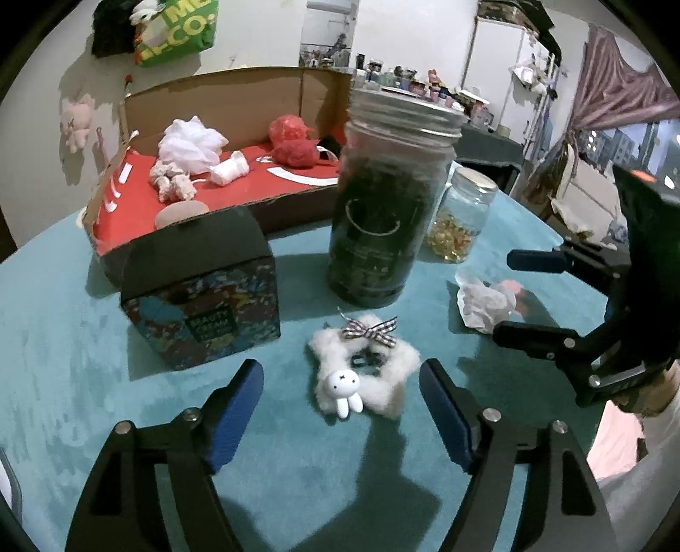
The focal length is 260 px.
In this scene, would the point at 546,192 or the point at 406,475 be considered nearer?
the point at 406,475

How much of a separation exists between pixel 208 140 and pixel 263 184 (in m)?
0.11

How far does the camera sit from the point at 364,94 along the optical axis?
8.8 cm

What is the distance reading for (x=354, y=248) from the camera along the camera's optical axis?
0.14 meters

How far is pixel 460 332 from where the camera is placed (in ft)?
0.55

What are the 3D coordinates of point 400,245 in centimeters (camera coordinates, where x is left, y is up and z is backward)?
(-3.2, 2.6, -13.5)

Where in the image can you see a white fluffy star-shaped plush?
(361, 373)

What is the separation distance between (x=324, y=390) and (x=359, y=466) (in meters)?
0.04

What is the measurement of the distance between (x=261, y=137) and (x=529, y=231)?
1.446 feet

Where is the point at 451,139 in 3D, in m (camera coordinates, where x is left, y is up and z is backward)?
(-0.049, 0.069, -0.094)

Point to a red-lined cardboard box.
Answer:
(298, 191)

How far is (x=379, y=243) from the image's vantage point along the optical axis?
134mm

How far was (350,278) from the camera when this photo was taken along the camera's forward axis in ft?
0.52

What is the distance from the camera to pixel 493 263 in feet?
0.75

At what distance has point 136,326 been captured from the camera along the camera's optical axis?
8.5 cm

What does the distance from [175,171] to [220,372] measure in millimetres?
246

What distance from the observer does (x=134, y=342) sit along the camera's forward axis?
12.5 cm

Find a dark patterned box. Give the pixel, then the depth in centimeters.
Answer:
(203, 297), 9.5 centimeters

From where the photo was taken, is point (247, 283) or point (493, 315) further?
point (493, 315)

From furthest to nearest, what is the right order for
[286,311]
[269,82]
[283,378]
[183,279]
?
[269,82]
[286,311]
[283,378]
[183,279]
